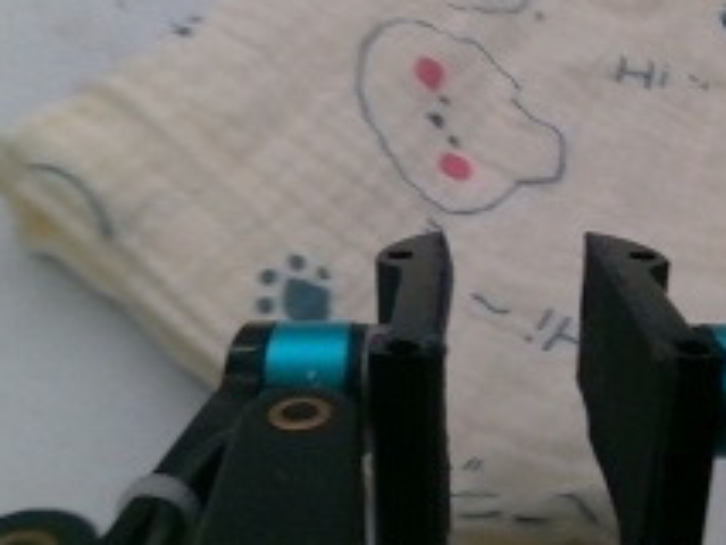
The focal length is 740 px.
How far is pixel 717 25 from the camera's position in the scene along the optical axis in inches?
8.49

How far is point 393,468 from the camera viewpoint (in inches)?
2.97

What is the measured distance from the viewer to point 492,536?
0.123 m

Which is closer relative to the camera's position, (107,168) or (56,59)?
(107,168)

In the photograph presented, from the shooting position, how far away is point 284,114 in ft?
0.527

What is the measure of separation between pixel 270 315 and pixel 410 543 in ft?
0.223

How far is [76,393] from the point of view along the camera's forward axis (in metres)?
0.141

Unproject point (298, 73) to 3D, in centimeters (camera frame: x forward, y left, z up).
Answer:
(16.7, 1.4, 4.4)

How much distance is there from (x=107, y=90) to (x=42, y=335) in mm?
49

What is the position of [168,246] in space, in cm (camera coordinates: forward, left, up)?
(14.0, 3.5, 0.5)

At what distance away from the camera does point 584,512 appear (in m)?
0.125

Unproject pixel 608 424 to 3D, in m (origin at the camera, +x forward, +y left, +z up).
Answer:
(0.090, -0.031, -0.019)

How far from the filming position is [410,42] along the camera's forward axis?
182 millimetres

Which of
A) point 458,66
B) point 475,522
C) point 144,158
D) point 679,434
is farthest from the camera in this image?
point 458,66

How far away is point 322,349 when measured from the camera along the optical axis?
0.081 m

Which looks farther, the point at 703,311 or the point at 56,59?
the point at 56,59

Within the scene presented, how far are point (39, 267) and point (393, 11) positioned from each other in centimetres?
10.1

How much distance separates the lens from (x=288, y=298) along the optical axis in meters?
0.142

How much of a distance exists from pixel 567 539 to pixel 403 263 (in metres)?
0.063

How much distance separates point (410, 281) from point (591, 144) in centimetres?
11.5

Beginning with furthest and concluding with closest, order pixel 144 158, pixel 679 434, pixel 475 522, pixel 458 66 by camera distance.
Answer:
pixel 458 66
pixel 144 158
pixel 475 522
pixel 679 434

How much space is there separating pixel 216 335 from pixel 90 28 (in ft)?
0.356

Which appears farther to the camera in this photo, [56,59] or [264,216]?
[56,59]
